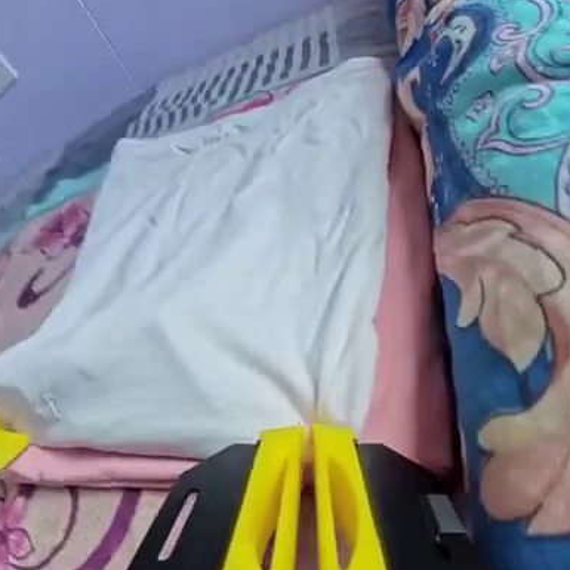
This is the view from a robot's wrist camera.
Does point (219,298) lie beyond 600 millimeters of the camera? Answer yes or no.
no
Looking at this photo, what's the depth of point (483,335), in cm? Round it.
14 centimeters
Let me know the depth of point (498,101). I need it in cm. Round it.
18 centimeters
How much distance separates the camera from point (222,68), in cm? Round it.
102 centimeters
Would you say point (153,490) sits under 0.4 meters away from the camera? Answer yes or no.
yes
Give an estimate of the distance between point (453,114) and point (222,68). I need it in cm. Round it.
95 centimeters
